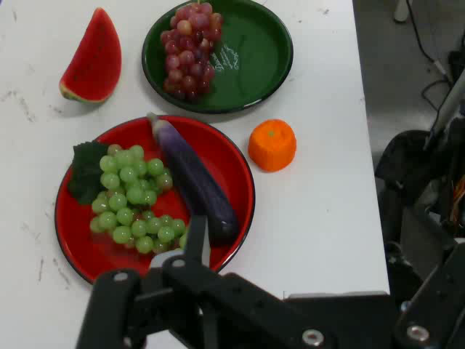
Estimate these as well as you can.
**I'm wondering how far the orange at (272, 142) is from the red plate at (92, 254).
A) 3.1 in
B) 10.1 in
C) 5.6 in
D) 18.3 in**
B

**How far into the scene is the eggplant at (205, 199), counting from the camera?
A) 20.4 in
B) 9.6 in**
A

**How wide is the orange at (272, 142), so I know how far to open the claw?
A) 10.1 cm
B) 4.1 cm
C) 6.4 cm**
C

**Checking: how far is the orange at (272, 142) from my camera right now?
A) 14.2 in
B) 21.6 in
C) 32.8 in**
B

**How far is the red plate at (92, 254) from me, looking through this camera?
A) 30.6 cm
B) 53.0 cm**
B

